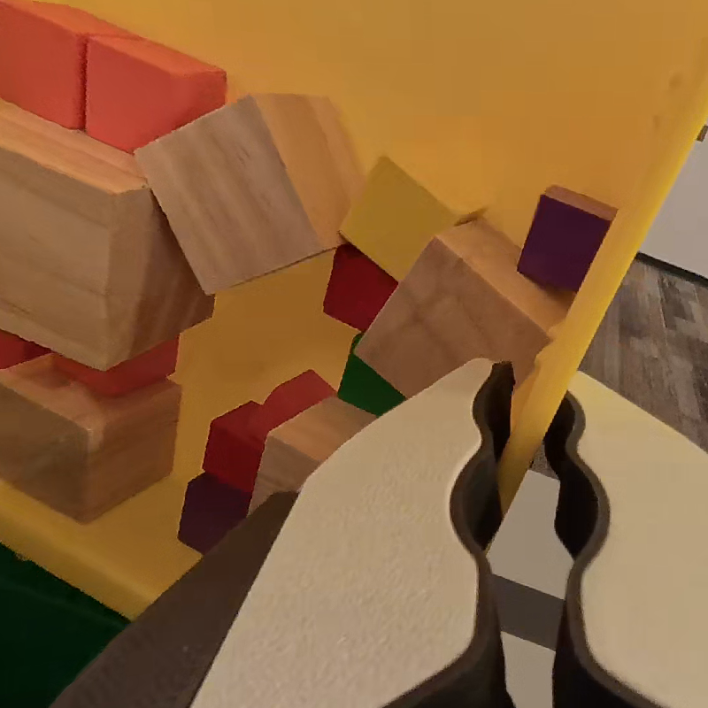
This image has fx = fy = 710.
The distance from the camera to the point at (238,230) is nineteen centimetres.
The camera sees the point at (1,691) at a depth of thirty centimetres.
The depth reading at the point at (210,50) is twenty-two centimetres.
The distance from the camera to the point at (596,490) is nine centimetres.
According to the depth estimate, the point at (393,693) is seven centimetres from the camera.
